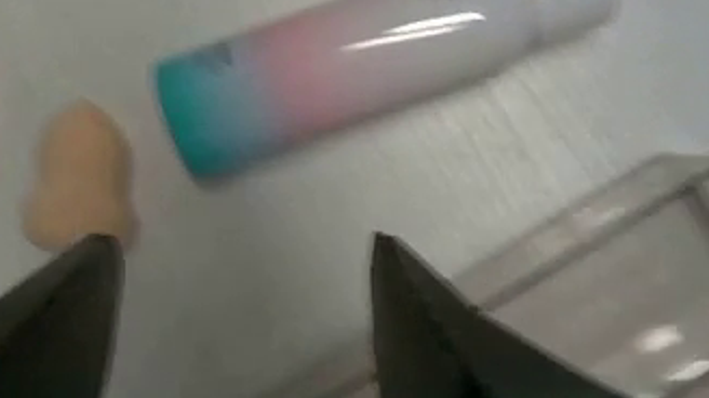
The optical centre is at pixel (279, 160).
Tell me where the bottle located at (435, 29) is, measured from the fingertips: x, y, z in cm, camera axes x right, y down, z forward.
(5.7, -5.9, 12.7)
